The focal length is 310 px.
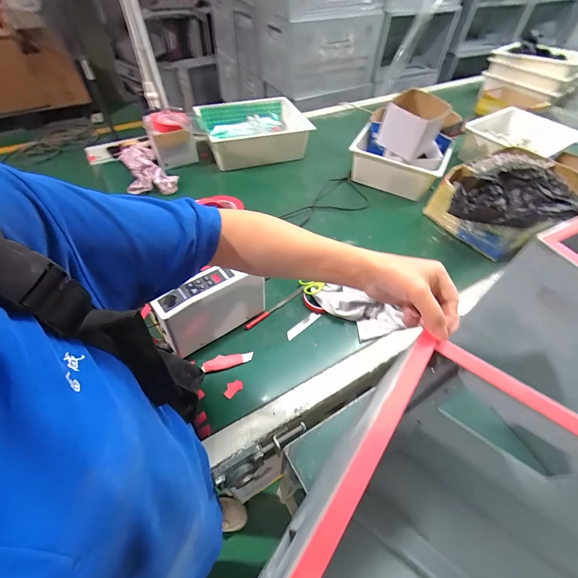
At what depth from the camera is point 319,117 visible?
1380mm

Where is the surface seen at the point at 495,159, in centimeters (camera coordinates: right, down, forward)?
(63.6, -39.8, 94.3)

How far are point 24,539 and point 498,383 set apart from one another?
366 mm

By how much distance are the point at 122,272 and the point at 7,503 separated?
6.76 inches

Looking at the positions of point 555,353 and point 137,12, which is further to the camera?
point 137,12

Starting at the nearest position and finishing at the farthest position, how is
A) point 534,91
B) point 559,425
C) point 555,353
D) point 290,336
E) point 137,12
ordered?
1. point 559,425
2. point 555,353
3. point 290,336
4. point 137,12
5. point 534,91

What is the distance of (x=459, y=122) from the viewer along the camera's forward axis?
103.0 centimetres

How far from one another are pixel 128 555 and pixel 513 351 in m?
0.580

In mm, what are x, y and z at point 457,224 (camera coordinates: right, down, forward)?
(484, -184, 877)

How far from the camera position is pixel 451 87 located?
1.701 metres

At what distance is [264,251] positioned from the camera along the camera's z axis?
1.145ft

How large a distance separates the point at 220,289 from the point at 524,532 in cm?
57.9

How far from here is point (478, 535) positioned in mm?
485

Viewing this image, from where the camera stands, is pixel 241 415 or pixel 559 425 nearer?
pixel 559 425

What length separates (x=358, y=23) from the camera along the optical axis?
5.568 ft

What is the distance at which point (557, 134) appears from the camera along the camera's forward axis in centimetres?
119.7

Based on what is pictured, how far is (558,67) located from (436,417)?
2013 mm

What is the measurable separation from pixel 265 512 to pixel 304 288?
823mm

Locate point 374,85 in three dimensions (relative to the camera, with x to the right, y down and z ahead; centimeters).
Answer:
(48.3, -116.0, 173.8)

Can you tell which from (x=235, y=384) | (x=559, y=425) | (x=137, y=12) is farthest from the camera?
(x=137, y=12)

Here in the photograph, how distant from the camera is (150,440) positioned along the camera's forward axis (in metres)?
0.297

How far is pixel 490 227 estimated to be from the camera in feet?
2.564

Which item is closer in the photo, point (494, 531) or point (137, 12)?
point (494, 531)
